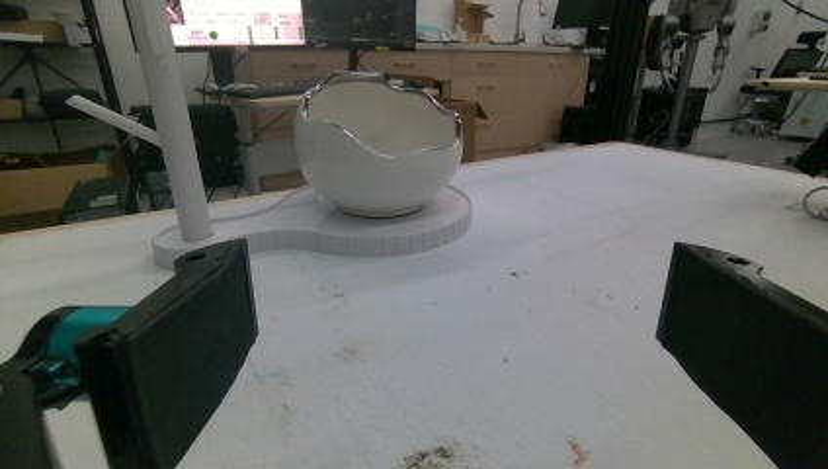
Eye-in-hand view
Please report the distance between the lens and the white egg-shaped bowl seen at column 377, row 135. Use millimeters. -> 382 mm.
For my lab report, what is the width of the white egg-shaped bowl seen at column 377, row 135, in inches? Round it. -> 5 in or so.
